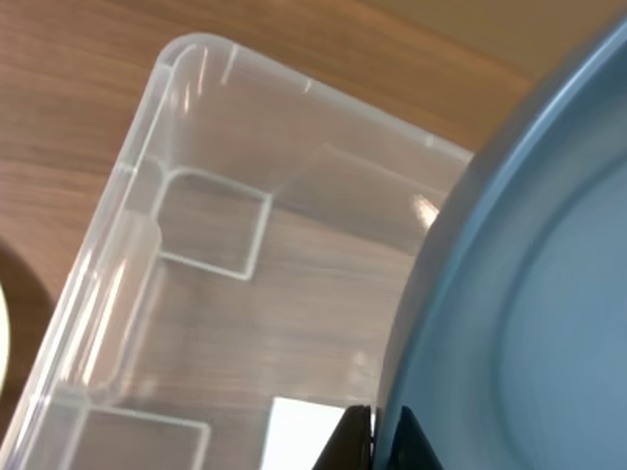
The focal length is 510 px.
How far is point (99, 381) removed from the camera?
0.330m

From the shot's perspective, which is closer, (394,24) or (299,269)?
(299,269)

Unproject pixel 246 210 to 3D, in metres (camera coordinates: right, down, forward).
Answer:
(-0.049, -0.019, 0.398)

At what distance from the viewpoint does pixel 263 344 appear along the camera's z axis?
1.217 feet

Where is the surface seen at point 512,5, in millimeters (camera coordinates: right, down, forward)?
(188, -218, 465)

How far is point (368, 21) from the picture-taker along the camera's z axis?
0.500 metres

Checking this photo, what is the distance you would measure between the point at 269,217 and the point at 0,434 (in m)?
0.212

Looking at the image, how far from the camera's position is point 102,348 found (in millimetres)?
336

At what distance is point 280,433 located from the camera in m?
0.356

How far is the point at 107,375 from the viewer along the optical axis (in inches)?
13.11

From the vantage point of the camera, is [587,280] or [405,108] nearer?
[587,280]

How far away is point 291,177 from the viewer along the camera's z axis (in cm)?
37.3

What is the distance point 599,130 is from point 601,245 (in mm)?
26

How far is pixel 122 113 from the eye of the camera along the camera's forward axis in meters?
0.387

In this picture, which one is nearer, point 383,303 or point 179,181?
point 179,181

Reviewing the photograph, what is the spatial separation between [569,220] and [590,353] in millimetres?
34

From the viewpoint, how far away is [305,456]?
0.357m

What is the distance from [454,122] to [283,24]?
0.187 m

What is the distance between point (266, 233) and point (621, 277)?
311 mm

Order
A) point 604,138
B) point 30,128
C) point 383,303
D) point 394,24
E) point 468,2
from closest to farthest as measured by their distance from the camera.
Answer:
point 604,138, point 30,128, point 383,303, point 468,2, point 394,24

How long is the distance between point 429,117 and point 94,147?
29.4cm

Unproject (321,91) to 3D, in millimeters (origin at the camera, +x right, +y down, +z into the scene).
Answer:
(5, -81, 291)

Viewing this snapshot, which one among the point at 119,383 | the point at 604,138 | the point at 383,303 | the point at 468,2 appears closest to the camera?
the point at 604,138
